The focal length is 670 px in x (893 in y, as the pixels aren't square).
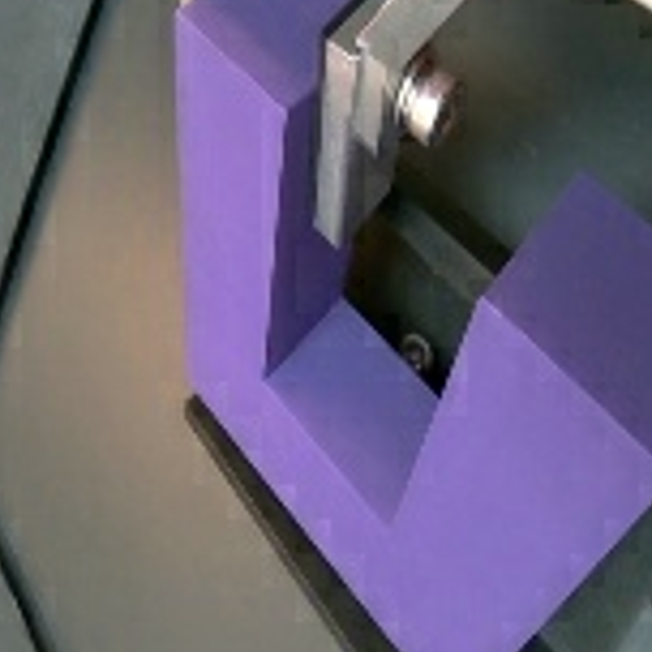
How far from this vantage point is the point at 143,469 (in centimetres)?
27.7

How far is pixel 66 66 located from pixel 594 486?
268 millimetres

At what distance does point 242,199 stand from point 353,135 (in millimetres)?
29

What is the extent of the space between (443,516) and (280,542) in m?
0.069

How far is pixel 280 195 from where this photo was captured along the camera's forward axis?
12.8 cm

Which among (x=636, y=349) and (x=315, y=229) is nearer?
(x=636, y=349)

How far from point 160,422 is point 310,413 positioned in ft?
0.407

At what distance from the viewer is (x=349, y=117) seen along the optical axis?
4.61 inches

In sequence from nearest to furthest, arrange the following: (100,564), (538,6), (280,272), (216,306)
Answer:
(280,272) < (216,306) < (538,6) < (100,564)

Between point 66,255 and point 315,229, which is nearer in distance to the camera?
point 315,229

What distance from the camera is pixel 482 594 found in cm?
14.0

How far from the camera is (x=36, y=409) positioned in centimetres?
31.7

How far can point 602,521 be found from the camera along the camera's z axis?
0.106 meters

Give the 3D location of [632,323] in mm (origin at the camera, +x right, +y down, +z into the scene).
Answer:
(45, 0, 104)

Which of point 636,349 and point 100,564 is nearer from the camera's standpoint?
point 636,349

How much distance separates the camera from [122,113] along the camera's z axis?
0.286 meters

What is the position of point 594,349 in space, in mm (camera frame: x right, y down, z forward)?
(38, 2, 102)

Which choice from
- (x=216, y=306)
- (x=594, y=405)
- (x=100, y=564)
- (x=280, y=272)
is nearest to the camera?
(x=594, y=405)

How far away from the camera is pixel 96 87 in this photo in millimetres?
294

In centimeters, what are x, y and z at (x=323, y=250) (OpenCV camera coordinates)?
(-0.1, -1.3, 15.6)

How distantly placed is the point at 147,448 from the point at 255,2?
0.182 meters

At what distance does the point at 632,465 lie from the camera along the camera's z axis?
0.097 metres

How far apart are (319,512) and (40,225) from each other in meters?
0.209
